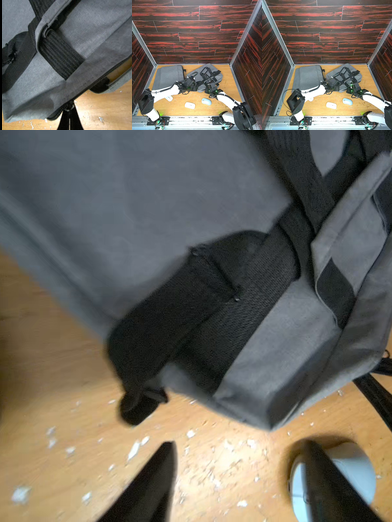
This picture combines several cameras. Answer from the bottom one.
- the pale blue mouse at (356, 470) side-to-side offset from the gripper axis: 13.2 cm right
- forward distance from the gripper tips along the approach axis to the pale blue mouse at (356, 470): 7.7 cm
